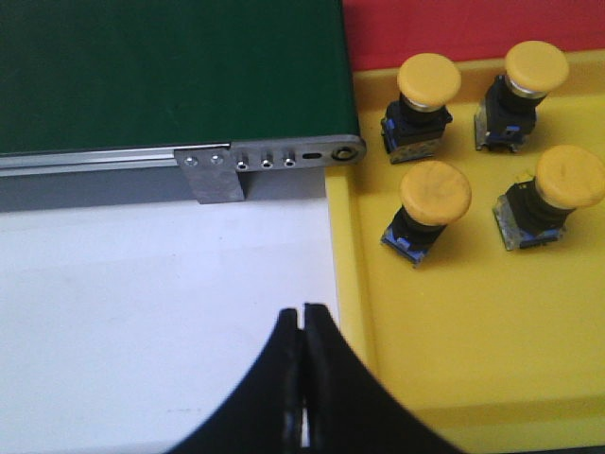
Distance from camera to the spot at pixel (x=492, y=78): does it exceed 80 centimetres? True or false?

false

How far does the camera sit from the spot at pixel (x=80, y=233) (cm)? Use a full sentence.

The distance between the lens and the spot at pixel (x=80, y=233) is 32.9 centimetres.

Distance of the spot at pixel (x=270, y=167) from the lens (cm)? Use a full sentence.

From the viewpoint of this photo, the spot at pixel (x=270, y=167) is 28.2 centimetres away.

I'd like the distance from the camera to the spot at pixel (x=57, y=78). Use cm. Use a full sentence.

The depth of the spot at pixel (x=57, y=78) is 29.6 centimetres.

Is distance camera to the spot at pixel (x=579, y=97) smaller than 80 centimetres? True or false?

true

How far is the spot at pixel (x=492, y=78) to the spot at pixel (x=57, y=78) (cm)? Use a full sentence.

The straight-line distance between the spot at pixel (x=492, y=78) and the spot at pixel (x=57, y=78) is 30.2 centimetres.

